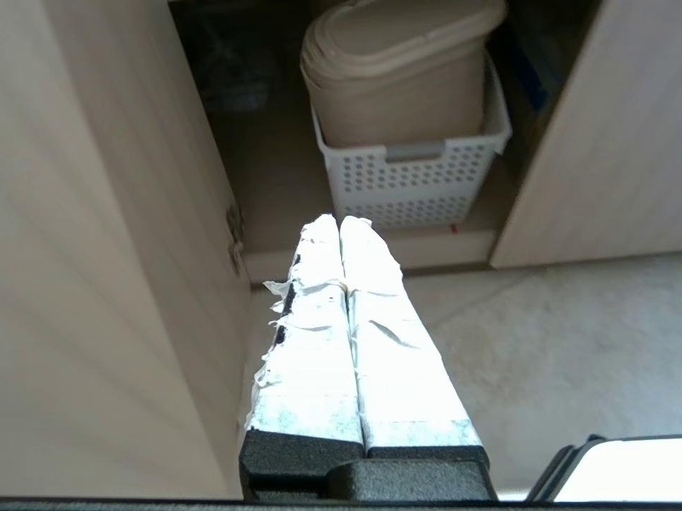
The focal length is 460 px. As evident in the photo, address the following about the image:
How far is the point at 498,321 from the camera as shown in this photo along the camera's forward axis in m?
0.79

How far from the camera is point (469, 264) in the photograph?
85.5 cm

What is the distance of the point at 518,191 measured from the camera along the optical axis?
0.64m

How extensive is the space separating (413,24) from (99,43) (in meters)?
0.37

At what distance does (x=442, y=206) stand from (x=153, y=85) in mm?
487

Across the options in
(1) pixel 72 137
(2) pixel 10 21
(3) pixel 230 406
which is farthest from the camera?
(3) pixel 230 406

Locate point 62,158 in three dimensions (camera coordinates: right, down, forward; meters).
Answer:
(-0.177, -0.062, 0.276)

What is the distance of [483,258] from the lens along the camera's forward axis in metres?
0.80

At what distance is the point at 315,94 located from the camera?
61.8cm

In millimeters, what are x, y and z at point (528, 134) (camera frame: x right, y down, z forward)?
(277, -180, 709)

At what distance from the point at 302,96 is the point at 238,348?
584 millimetres

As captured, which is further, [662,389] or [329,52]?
[662,389]

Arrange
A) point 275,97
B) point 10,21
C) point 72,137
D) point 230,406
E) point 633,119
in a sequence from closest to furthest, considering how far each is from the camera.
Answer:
point 10,21 < point 72,137 < point 633,119 < point 230,406 < point 275,97

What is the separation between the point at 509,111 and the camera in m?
0.76

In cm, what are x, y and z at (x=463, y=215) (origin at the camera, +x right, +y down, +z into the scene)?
(20.0, -6.7, 78.3)

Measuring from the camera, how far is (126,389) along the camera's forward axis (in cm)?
35.0

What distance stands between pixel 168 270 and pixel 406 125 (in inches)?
14.95

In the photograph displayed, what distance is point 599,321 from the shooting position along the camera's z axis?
78.9 cm

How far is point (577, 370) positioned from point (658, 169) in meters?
0.32

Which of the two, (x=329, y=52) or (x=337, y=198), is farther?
(x=337, y=198)

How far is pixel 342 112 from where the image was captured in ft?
2.01

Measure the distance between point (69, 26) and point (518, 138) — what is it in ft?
2.11
